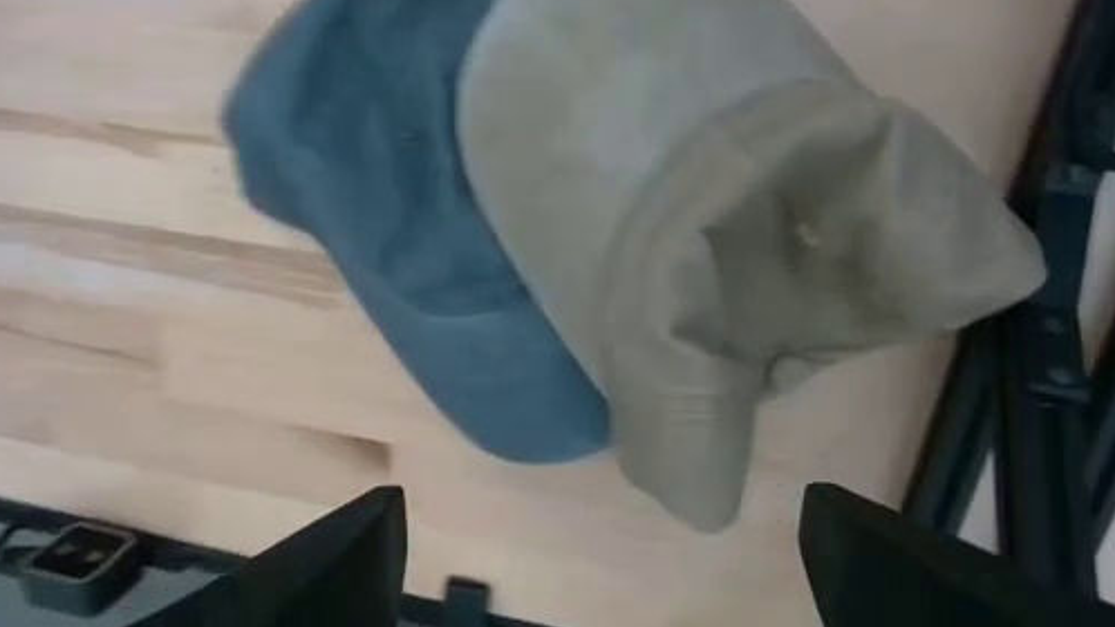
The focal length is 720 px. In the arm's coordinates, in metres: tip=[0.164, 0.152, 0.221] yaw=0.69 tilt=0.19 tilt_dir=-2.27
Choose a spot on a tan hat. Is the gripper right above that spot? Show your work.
Tan hat: at (753, 227)
Going straight down, the gripper lands at: (642, 281)
Gap right in the image ≈ 0.034 m
Gap up in the image ≈ 0.018 m
Image right, in the arm's axes = (cos(yaw), sin(yaw)) = (cos(0.69), sin(0.69)) = (0.771, 0.637)
Image up, in the arm's axes = (-sin(yaw), cos(yaw)) = (-0.637, 0.771)
Move = gap right * image right + gap up * image up = 0.034 * (0.771, 0.637) + 0.018 * (-0.637, 0.771) = (0.015, 0.036) m
New position = tip + move = (0.164, 0.152) + (0.015, 0.036) = (0.179, 0.188) m
Distance to move = sqrt(0.015^2 + 0.036^2) = 0.039 m
Lined up (within 0.02 m)? 0.039 >= 0.02, so no
